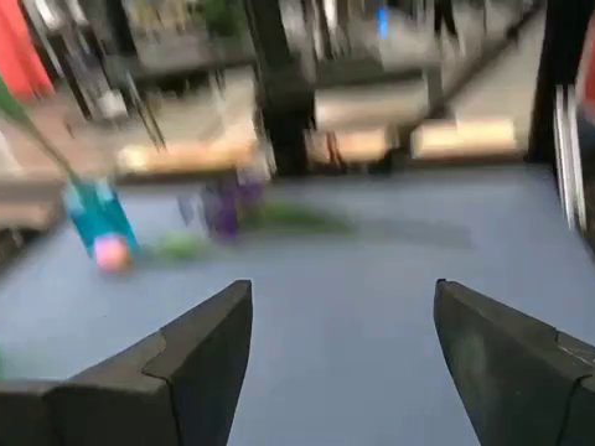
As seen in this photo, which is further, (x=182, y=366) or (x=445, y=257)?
(x=445, y=257)

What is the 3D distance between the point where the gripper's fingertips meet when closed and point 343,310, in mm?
295

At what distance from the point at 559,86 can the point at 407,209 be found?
237mm

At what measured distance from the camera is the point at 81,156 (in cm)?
348.1

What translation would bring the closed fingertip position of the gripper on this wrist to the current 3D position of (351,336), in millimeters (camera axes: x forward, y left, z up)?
(257, -37, -84)

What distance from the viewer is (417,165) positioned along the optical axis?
0.595 meters

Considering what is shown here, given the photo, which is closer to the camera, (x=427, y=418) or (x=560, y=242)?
(x=427, y=418)

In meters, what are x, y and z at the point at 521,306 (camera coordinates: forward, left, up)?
(0.363, -0.207, -0.077)

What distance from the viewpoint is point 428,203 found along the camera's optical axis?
529mm

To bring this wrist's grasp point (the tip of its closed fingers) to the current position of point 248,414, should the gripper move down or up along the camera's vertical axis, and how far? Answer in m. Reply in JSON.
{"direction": "down", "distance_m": 0.133}

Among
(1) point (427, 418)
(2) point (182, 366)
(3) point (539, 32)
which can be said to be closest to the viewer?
(2) point (182, 366)

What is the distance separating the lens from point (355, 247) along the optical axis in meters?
0.476

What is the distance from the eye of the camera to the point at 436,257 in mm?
438

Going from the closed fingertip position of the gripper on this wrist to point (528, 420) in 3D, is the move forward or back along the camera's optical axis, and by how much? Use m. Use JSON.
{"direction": "back", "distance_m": 0.043}

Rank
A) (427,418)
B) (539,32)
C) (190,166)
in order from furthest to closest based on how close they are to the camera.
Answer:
(190,166), (539,32), (427,418)

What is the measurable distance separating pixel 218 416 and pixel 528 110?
1.898ft

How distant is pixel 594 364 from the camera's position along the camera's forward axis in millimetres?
60

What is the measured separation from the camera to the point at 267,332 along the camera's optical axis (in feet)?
1.274

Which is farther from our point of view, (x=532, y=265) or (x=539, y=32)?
(x=539, y=32)

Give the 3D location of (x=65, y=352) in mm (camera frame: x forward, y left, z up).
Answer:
(411, 237, -132)

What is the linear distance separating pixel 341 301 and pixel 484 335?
331mm

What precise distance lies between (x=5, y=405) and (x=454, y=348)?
85mm

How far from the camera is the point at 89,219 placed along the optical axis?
520mm

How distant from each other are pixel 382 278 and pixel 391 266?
2.1cm

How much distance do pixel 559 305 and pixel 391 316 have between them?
0.502 ft

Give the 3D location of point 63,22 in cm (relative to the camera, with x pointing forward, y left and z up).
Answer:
(369.3, 212.6, 182.2)

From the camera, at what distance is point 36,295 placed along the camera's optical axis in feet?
1.645
